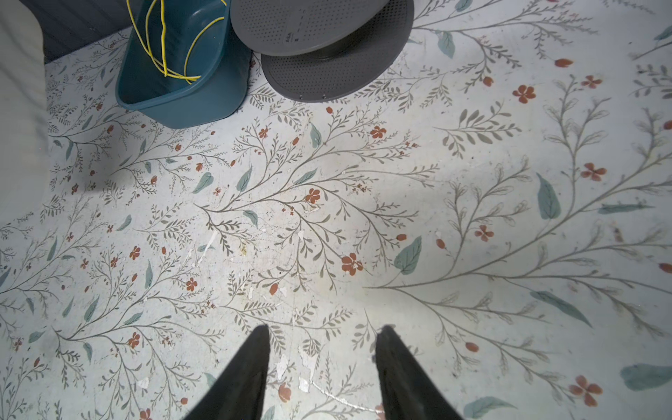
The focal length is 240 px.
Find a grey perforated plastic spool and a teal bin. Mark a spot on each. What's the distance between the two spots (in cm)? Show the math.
Grey perforated plastic spool: at (306, 77), depth: about 29.0 cm
Teal bin: at (183, 105), depth: about 27.6 cm
Difference in the image plane: about 14.8 cm
Depth difference = 29.0 - 27.6 = 1.4 cm
Total distance = sqrt(difference in the image plane^2 + depth difference^2) = sqrt(14.8^2 + 1.4^2) = 14.9 cm
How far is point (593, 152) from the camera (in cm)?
18.0
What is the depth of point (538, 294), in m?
0.17
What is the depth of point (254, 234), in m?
0.25
